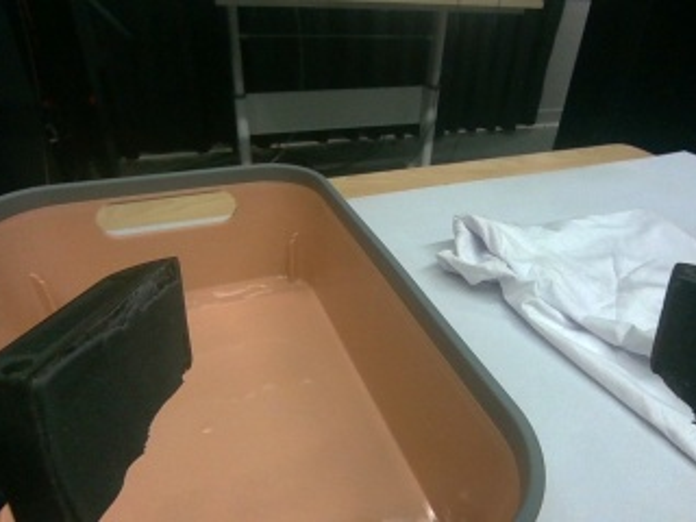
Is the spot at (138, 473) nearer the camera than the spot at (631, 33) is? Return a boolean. True
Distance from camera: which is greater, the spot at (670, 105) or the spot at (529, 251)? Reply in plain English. The spot at (670, 105) is more distant.
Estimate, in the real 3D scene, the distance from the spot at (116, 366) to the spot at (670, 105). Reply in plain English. Roughly 60.1 in.
